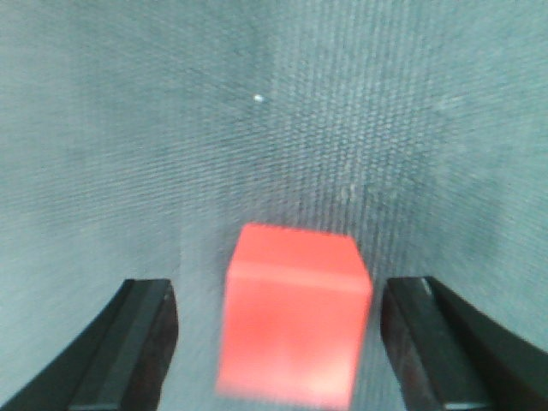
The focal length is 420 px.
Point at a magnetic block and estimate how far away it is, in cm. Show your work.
Position in the image: (294, 325)
Endpoints: (223, 305), (365, 326)
Span in the image = sqrt((365 - 223)^2 + (326 - 305)^2) = 144 px
True span ≈ 3.4 cm
Distance = focal length * true span / span in the image = 420 * 3.4 / 144 = 9.9 cm
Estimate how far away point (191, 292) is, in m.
0.144
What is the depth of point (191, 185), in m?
0.134
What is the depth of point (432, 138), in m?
0.125
